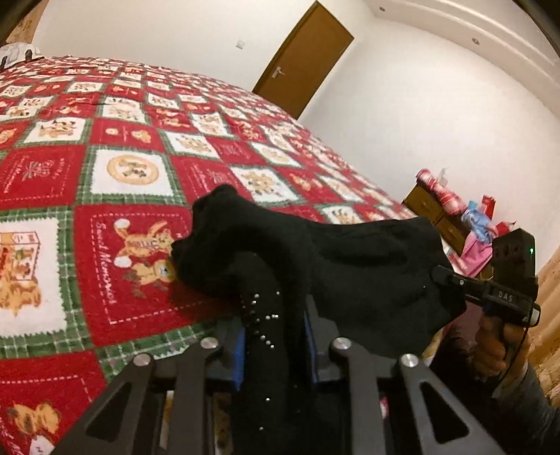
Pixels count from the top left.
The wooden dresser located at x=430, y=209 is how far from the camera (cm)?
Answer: 144.2 cm or so.
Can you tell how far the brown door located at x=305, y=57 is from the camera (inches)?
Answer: 87.6 in or so.
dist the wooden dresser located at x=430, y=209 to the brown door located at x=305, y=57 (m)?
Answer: Roughly 2.267 m.
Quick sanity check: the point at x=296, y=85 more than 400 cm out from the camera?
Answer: No
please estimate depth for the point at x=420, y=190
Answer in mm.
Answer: That's 1508 mm.
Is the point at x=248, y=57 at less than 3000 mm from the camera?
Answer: Yes
